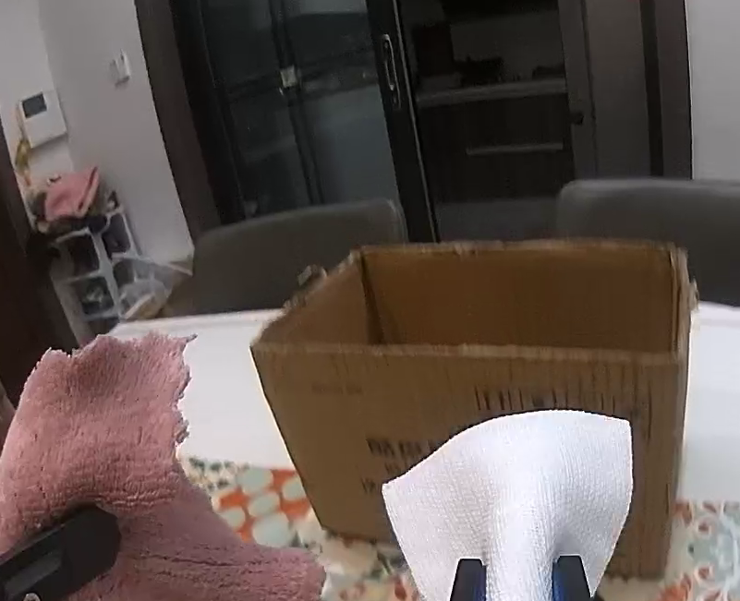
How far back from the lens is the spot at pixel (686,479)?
32.6 cm

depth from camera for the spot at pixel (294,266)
80.8 cm

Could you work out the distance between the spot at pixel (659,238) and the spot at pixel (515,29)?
305.0 cm

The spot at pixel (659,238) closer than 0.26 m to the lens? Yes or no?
No

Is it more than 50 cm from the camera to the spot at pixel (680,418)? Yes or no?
No

